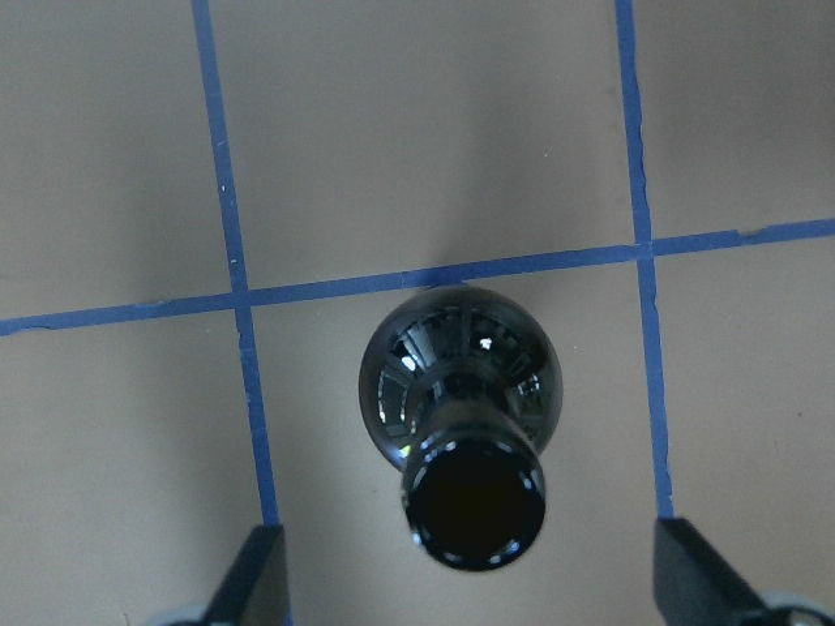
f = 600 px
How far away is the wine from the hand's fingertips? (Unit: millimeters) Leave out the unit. 52
